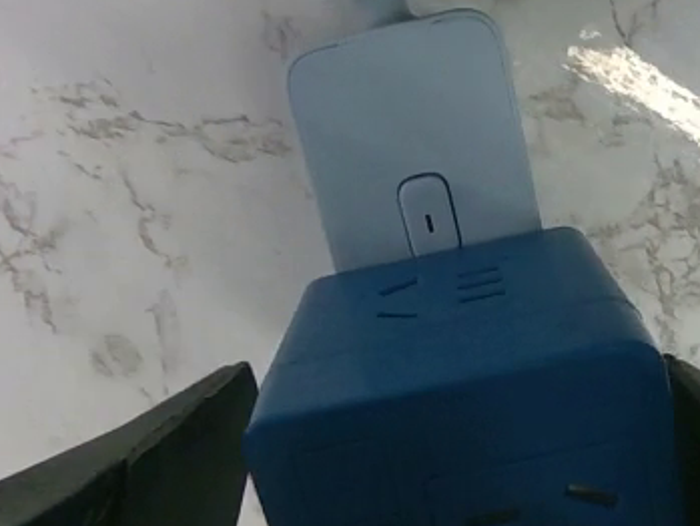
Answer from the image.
How far do you reckon the light-blue socket strip @ (392,121) is from the dark blue cube @ (412,380)?
A. 2.3in
B. 1.4in
A

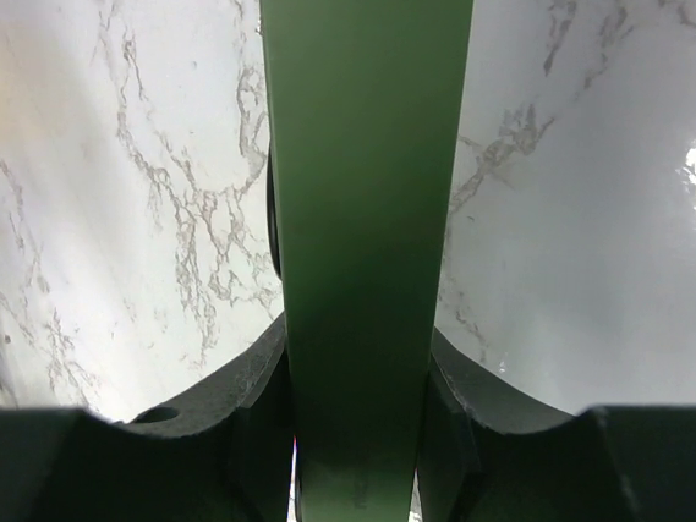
How far do you reckon the spot at (400,25) is from the green socket strip @ (362,144)?
0.7in

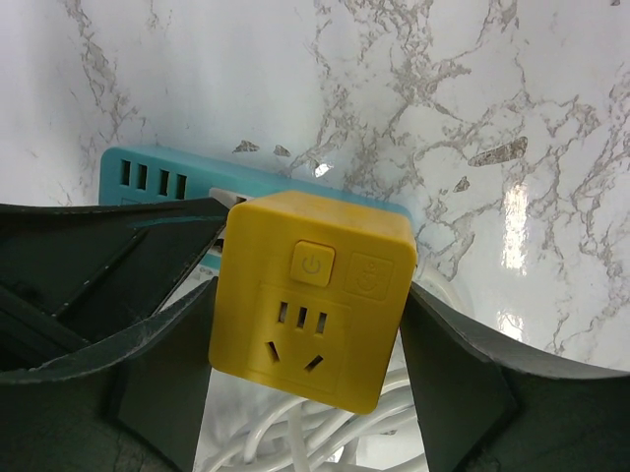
How far do you reckon the spot at (429,314) is from the spot at (448,65)?
A. 9.3in
B. 4.9in
B

